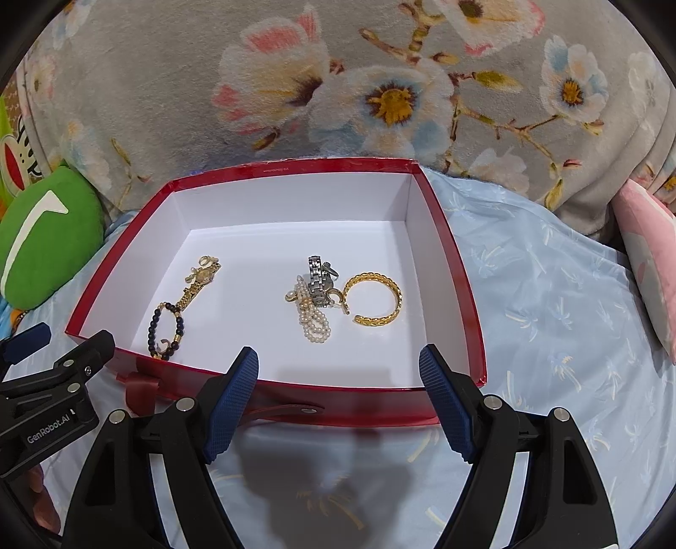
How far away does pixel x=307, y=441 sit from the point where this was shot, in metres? 0.172 metres
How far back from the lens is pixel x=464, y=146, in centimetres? 34.4 centimetres
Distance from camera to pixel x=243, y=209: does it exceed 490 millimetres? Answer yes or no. no
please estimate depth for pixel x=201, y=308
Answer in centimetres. 25.7 centimetres
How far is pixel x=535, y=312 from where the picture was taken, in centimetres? 24.5 centimetres
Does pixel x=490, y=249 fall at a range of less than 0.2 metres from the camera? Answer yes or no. no
